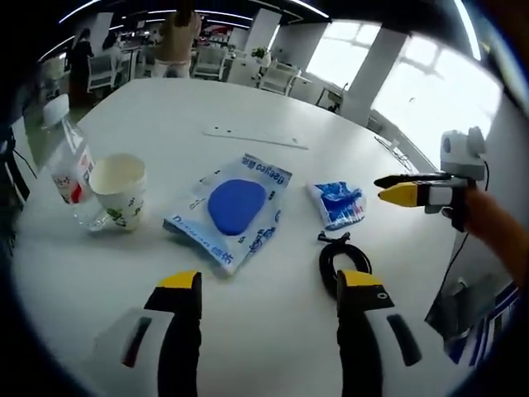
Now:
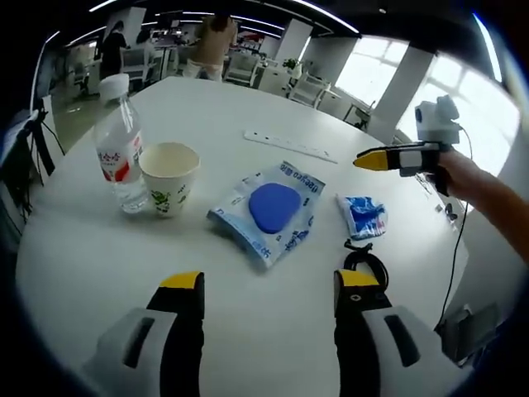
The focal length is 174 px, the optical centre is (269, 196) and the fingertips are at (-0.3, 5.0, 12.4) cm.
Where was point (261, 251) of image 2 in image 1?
[222, 257]
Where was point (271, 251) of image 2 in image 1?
[233, 256]
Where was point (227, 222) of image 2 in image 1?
[183, 230]
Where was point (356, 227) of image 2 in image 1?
[330, 217]
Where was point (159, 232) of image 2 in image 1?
[121, 247]
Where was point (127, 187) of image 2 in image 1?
[85, 206]
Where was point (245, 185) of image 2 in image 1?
[202, 186]
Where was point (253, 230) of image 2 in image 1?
[213, 234]
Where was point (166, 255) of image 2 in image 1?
[130, 270]
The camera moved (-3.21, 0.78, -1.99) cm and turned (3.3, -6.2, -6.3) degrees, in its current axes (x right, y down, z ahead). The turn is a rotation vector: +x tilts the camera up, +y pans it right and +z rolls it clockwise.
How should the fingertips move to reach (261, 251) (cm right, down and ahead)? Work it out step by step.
Match in image 1: (222, 257)
Lens distortion: too large to triangulate
Depth ≈ 21.1 cm
Right of the camera = (x - centre x) · depth / focal length = (261 - 269) · 21.1 / 174 = -1.0 cm
Down from the camera = (y - centre y) · depth / focal length = (251 - 196) · 21.1 / 174 = 6.7 cm
Offset = (right, down, depth) - fingertips = (-1.0, 6.7, 21.1) - (-0.3, 5.0, 12.4) = (-0.7, 1.7, 8.7) cm
If I closed now, would that point be between the fingertips? no
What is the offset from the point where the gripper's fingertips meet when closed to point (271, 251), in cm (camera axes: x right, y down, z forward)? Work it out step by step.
Match in image 1: (233, 256)
Lens distortion: too large to triangulate
Depth ≈ 21.8 cm
Right of the camera ≈ 0.3 cm
Down from the camera ≈ 7.1 cm
Offset = (right, down, depth) - fingertips = (0.3, 7.1, 21.8) - (-0.3, 5.0, 12.4) = (0.6, 2.1, 9.4) cm
If I closed now, would that point be between the fingertips? no
